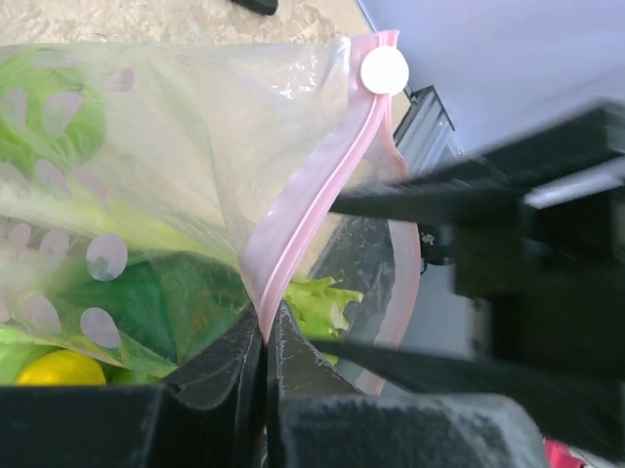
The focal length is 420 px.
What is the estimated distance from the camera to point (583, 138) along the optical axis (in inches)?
5.75

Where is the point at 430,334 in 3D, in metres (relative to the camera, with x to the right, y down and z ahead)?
(0.199, 0.172, 0.724)

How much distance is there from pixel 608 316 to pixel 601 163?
52 mm

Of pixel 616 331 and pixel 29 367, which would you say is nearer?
pixel 616 331

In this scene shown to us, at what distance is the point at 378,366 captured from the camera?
0.17m

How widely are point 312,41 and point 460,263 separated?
467mm

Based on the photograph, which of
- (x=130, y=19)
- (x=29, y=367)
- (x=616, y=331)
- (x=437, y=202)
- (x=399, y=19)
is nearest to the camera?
(x=616, y=331)

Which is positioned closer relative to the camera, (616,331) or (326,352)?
(616,331)

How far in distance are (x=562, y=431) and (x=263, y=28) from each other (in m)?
0.51

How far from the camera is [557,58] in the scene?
2.037ft

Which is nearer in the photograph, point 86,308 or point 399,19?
point 86,308

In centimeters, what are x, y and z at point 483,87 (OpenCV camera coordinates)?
(28.3, -24.3, 71.0)

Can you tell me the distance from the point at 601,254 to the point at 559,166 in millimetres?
36

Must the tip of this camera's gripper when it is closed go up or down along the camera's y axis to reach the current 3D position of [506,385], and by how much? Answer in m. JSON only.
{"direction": "down", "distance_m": 0.028}

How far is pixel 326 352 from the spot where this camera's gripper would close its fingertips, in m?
0.04

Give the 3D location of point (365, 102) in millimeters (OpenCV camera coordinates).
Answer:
(18, -46, 148)

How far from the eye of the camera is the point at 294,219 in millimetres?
133

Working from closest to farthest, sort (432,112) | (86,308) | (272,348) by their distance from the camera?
(272,348), (86,308), (432,112)

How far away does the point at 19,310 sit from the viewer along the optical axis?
23.6 centimetres

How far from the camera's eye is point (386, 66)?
5.77 inches

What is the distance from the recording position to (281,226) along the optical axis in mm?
133

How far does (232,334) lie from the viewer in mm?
106

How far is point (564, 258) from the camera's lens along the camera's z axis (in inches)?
6.45

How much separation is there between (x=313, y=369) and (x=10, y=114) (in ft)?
0.86

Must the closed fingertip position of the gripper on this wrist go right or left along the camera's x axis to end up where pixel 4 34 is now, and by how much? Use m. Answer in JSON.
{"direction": "left", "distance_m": 0.236}

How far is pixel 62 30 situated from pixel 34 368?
0.939 ft

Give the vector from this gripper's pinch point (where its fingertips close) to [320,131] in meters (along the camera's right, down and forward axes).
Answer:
(0.018, -0.062, 0.004)
